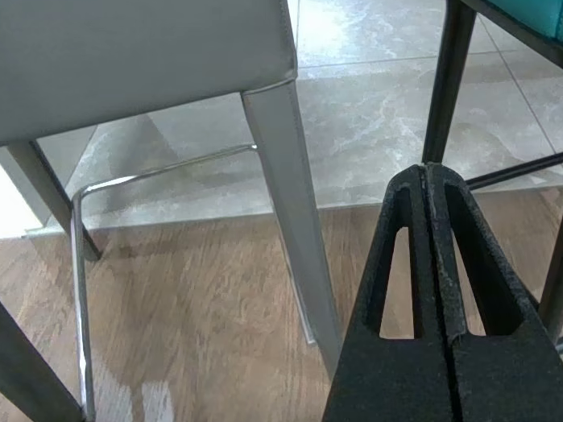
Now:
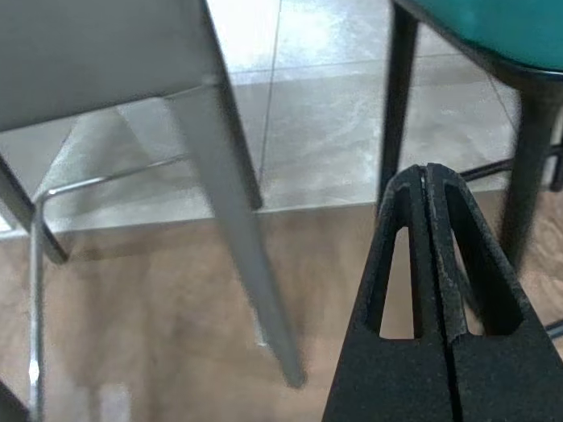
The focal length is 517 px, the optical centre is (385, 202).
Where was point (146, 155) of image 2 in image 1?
[174, 153]
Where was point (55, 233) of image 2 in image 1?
[89, 230]
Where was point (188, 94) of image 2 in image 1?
[269, 89]
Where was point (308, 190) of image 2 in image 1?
[337, 188]
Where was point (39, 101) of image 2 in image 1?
[127, 96]
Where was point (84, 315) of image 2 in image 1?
[121, 313]
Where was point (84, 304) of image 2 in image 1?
[121, 302]
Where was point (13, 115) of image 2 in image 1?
[100, 109]
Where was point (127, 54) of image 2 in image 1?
[216, 48]
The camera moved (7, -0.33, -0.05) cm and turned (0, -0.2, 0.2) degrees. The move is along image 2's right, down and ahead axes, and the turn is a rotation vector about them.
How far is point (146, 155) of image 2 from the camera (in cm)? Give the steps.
Same point in image 1: (174, 153)
Lens distortion: small
Corrected for the turn = (174, 153) rotated by (0, 0.2, -0.2) degrees = (176, 154)
Parallax in x = 176 - 146 = 30 px
Pixels from centre = 176 - 385 = -209 px
Depth = (focal length * move right - pixels from centre * move ahead) / parallax = (517 * 7 - (-209) * (-0.05)) / 30 = (3619 - 10.45) / 30 = 3608.55 / 30 = 120.3 cm
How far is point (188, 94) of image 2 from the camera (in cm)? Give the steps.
Same point in image 1: (269, 89)
Lens distortion: small
Corrected for the turn = (269, 89) rotated by (0, 0.2, -0.2) degrees = (271, 89)
Parallax in x = 271 - 188 = 83 px
Pixels from centre = 271 - 385 = -114 px
Depth = (focal length * move right - pixels from centre * move ahead) / parallax = (517 * 7 - (-114) * (-0.05)) / 83 = (3619 - 5.7) / 83 = 3613.3 / 83 = 43.5 cm
